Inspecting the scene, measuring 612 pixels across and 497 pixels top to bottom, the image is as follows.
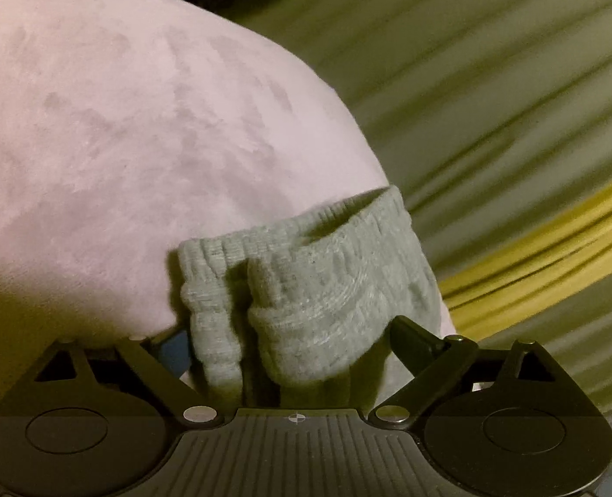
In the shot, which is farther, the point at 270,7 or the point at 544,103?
the point at 270,7

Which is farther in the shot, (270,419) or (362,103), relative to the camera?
(362,103)

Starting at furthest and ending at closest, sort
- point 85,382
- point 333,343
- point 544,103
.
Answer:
point 544,103 → point 333,343 → point 85,382

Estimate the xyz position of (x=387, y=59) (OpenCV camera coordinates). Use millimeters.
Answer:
(293, -660, 985)

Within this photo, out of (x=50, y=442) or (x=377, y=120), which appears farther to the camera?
(x=377, y=120)

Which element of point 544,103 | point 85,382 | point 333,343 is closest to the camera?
point 85,382

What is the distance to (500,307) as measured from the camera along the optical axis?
1.043 m

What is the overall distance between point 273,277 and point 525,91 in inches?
45.69

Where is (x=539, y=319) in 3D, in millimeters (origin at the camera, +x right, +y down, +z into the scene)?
(902, 274, 997)

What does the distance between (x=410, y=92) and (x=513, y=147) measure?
0.401 meters

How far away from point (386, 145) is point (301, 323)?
3.569 ft

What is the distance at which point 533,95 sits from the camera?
2.642ft

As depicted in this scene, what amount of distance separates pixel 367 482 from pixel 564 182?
119.8 cm

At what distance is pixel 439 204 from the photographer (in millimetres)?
1067

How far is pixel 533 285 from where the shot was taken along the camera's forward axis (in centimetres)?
97.2

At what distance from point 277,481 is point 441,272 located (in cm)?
119.7

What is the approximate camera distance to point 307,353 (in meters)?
0.113

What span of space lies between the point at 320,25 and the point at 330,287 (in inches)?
49.25

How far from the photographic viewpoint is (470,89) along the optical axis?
901 millimetres

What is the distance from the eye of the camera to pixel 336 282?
4.90 inches

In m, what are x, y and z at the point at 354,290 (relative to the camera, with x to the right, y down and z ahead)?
(0.020, 0.017, 0.132)

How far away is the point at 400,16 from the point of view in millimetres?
911

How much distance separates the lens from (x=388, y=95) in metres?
1.026
